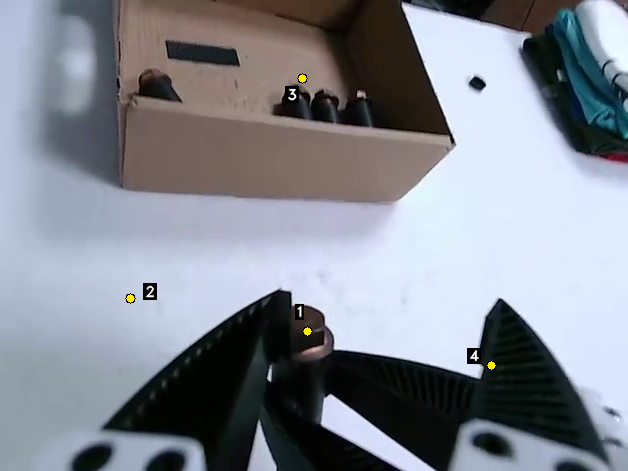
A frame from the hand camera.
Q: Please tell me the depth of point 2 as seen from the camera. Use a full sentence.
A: The range from the camera to point 2 is 21.5 cm.
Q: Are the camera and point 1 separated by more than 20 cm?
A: no
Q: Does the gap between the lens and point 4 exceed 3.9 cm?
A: yes
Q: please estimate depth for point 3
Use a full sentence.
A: The z-distance from the camera to point 3 is 34.2 cm.
